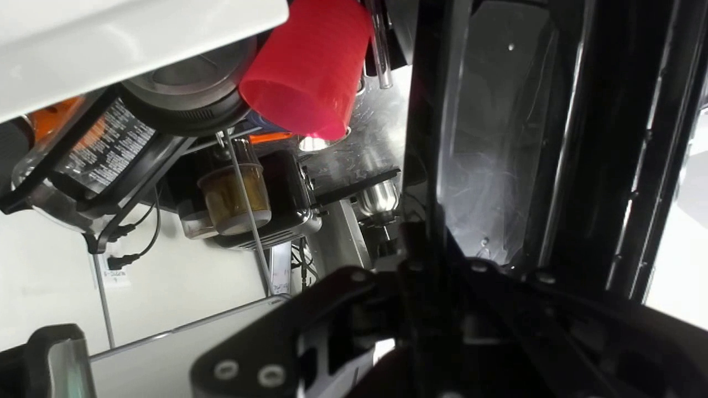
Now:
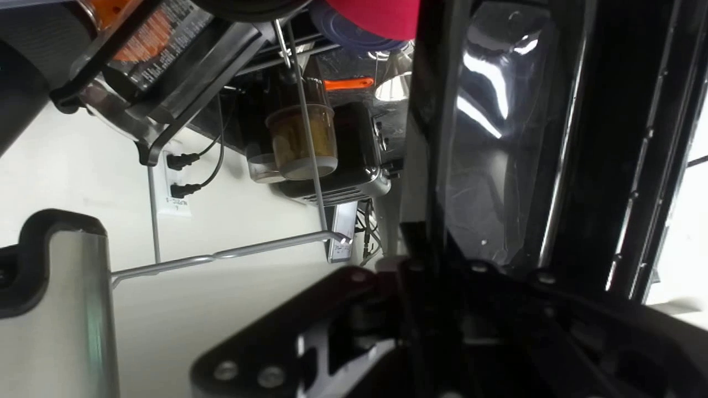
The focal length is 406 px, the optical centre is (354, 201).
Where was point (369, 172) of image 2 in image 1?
[301, 215]
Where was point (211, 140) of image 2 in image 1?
[146, 209]
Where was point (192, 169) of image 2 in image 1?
[128, 239]
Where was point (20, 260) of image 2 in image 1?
[27, 376]
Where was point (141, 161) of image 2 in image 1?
[90, 250]
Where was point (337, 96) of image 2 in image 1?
[263, 147]
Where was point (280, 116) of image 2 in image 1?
[212, 177]
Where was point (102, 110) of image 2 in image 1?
[48, 210]
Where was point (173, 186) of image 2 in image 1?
[110, 258]
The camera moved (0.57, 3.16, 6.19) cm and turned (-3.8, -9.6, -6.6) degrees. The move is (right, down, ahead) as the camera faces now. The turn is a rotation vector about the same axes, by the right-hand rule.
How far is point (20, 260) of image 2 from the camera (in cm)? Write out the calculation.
Same point in image 1: (27, 376)
Lens distortion: small
Without the rotation = (27, 376) rotated by (3.8, 9.6, 6.6) degrees = (118, 298)
Disparity in x = 118 - 20 = 98 px
Pixels from centre = 118 - 354 = -236 px
Depth = (focal length * move right - pixels from centre * move ahead) / disparity = (406 * 0.57 - (-236) * 6.19) / 98 = (231.42 - (-1460.84)) / 98 = 1692.26 / 98 = 17.3 cm
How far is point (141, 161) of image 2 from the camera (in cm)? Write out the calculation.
Same point in image 1: (90, 250)
Lens distortion: small
Without the rotation = (90, 250) rotated by (3.8, 9.6, 6.6) degrees = (177, 196)
Disparity in x = 177 - 141 = 36 px
Pixels from centre = 177 - 354 = -177 px
Depth = (focal length * move right - pixels from centre * move ahead) / disparity = (406 * 0.57 - (-177) * 6.19) / 36 = (231.42 - (-1095.63)) / 36 = 1327.05 / 36 = 36.9 cm
